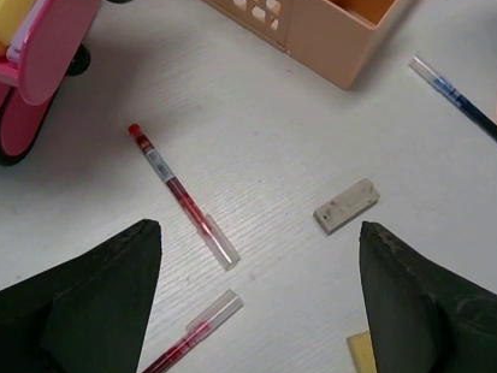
Which side of the gripper, from the camera's view, would a correct description put the yellow eraser @ column 360, row 343 on, right or left? Answer in JSON.
=> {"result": "right"}
If the robot kept only the left half of the image, would the yellow eraser @ column 360, row 343 still be visible? Answer in JSON.
=> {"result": "no"}
Would you need to subtract from the blue pen @ column 430, row 75's x-coordinate to reach the centre's x? Answer in JSON.
=> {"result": "yes"}
Turning the photo upside down by flipping it top to bottom, on which side would the grey eraser @ column 362, row 195 appear, right or left? Answer in JSON.
=> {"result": "right"}
When laying out callouts, which side of the grey eraser @ column 362, row 195, right or left, is farther from the gripper? Answer in JSON.
=> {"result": "right"}
